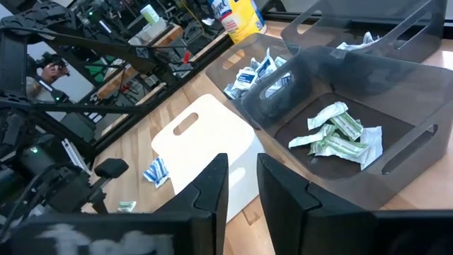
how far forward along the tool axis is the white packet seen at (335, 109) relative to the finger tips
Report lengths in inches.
8.0 in
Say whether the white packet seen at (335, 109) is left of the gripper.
no
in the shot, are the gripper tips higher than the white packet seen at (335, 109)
no
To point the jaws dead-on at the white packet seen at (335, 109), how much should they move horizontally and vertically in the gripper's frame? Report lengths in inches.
right 5.5 in / down 1.3 in
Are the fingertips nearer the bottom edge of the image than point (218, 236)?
no
